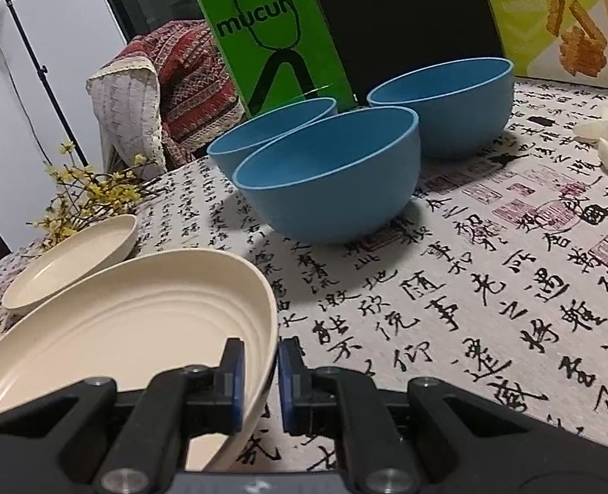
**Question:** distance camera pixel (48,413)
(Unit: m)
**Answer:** around 0.073 meters

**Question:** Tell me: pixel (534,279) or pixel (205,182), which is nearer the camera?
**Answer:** pixel (534,279)

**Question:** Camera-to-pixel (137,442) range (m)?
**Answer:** around 0.065 meters

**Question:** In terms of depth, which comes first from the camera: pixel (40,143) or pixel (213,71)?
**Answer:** pixel (213,71)

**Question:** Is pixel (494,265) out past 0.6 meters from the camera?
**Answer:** no

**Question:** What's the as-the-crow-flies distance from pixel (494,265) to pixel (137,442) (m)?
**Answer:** around 0.252 meters

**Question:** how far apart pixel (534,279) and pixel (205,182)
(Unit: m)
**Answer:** around 0.534 meters

